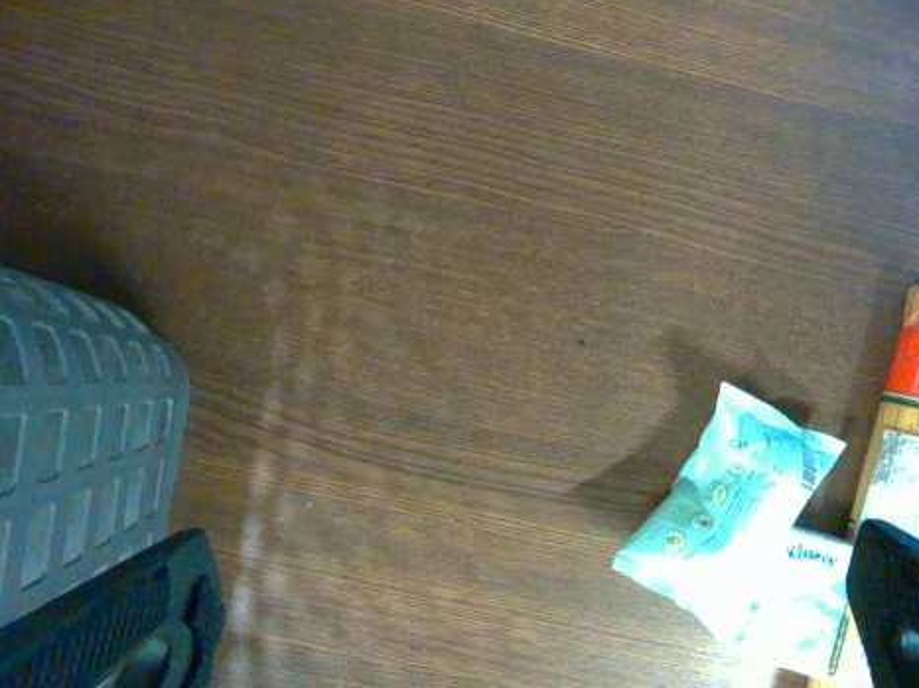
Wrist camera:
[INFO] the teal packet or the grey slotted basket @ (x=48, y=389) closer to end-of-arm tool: The grey slotted basket.
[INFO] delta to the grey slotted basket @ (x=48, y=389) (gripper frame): Left: 173 mm / down: 44 mm / forward: 122 mm.
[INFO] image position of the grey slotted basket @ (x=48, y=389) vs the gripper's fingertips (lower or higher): Higher.
